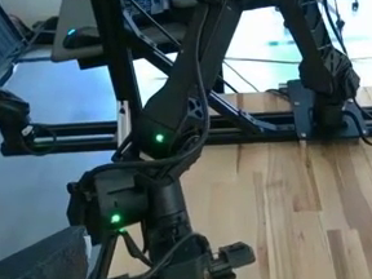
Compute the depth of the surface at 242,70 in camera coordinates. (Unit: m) 2.85
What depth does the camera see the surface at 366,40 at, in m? 2.97
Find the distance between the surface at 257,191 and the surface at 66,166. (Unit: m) 1.72
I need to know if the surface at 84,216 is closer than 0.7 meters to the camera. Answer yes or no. yes
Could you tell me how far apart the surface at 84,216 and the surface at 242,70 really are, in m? 2.51
